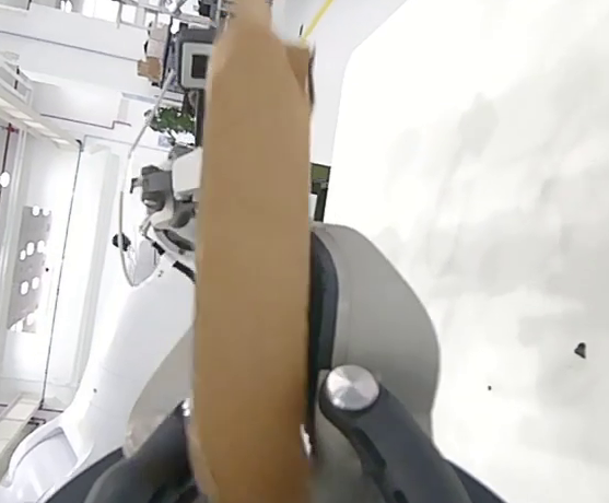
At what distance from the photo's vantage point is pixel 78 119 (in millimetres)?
6516

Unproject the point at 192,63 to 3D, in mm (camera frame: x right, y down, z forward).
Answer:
(-72, -120, 333)

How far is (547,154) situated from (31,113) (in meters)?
6.800

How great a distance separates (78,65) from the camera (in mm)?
4948

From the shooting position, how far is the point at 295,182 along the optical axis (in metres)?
0.093

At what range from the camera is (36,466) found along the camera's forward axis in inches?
17.90

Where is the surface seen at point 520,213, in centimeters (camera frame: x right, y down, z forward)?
(13.8, -2.4, 33.1)

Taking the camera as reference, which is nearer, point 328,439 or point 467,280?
point 328,439

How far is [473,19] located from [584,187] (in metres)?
0.206

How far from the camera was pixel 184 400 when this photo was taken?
9.1 centimetres

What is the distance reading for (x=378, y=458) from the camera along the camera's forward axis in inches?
3.05

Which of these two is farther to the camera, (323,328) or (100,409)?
(100,409)

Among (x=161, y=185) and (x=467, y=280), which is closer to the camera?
(x=161, y=185)

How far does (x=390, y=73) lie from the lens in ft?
1.881

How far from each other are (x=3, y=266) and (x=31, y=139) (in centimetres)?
167.1

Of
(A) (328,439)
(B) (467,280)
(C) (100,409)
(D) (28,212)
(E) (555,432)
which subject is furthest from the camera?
(D) (28,212)

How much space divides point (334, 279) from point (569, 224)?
0.232 meters

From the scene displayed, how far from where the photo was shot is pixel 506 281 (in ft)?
1.095

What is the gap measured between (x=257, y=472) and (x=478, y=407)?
0.970 ft

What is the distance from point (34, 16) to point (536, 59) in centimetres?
554.2

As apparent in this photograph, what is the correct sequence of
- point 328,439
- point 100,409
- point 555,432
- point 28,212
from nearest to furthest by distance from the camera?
point 328,439 < point 555,432 < point 100,409 < point 28,212

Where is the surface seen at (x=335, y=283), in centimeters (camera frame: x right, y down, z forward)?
(0.6, 0.7, 10.5)

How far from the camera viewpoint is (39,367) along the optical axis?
6.402m
